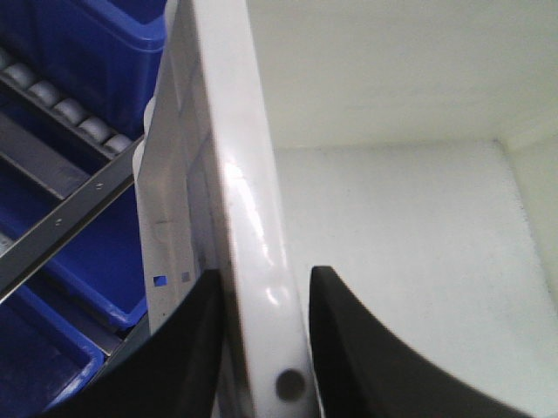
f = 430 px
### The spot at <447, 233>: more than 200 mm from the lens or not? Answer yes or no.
yes

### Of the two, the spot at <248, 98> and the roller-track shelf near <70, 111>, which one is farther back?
That's the roller-track shelf near <70, 111>.

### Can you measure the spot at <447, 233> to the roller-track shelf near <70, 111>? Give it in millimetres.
I get 421 mm.

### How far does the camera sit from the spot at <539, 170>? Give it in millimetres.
It's 417 mm away.

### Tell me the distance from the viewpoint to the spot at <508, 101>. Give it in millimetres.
Approximately 354 mm.

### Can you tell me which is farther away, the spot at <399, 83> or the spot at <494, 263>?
The spot at <494, 263> is further away.

